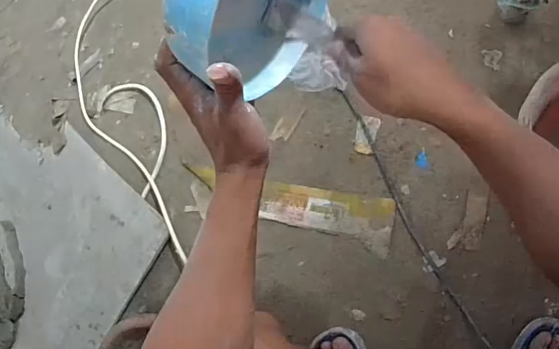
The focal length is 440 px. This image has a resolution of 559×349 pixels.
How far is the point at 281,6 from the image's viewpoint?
1.288 ft

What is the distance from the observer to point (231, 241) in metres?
0.356

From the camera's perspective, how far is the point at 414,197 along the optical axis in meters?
0.748

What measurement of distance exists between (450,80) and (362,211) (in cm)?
48.6

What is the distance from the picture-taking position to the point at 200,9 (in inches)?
10.43

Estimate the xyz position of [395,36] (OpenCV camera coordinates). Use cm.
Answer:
(9.0, -10.2, 31.6)

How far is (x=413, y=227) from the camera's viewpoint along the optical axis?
732 millimetres

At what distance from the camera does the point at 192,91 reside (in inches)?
13.52

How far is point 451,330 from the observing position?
675 millimetres

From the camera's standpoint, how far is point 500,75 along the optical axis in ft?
2.337

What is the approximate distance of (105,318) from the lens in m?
0.898

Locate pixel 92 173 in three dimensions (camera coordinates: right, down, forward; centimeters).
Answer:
(-43.5, 1.0, 98.0)

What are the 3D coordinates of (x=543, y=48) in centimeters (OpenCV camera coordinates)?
(49.4, -20.3, 69.2)
